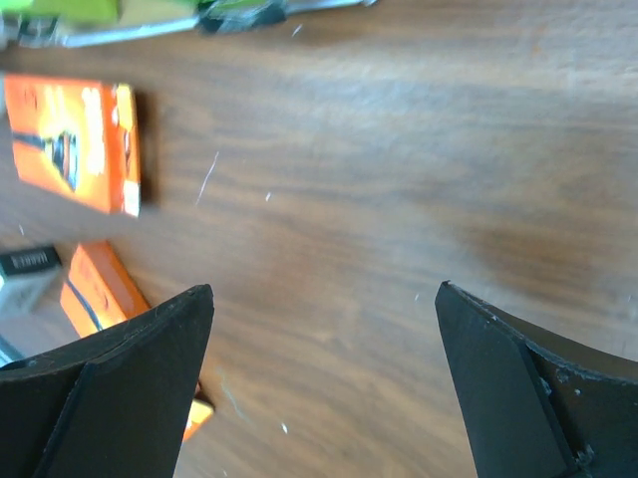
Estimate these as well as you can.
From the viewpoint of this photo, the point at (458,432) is 21.6 centimeters away.
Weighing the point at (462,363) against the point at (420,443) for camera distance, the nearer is the point at (462,363).
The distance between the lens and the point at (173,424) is 11.2 centimeters.
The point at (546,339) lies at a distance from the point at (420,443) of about 17.2 centimeters.
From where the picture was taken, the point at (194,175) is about 28.8 centimeters away.
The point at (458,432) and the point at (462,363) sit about 11.9 centimeters from each other.
